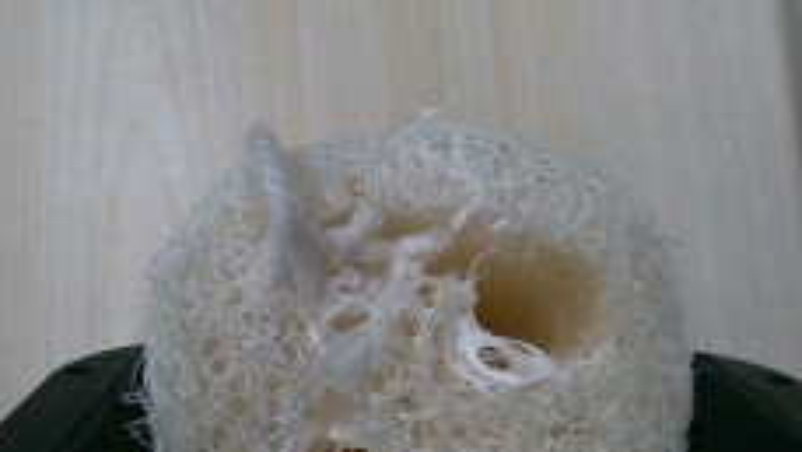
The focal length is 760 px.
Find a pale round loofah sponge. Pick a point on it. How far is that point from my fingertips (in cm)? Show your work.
Where the fingertips would meet: pixel (398, 380), depth ≈ 11.2 cm
Pale round loofah sponge: pixel (418, 369), depth ≈ 8.0 cm
Forward = object depth - fingertip depth = 8.0 - 11.2 = -3.2 cm
Right of the fingertips ≈ 0.0 cm
Down from the fingertips ≈ -0.3 cm
Straight-line distance = √(forward² + right² + down²) = √((-3.2)² + 0.0² + (-0.3)²) = 3.2 cm
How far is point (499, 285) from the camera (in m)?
0.082
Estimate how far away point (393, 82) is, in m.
0.164
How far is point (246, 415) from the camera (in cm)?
7.8
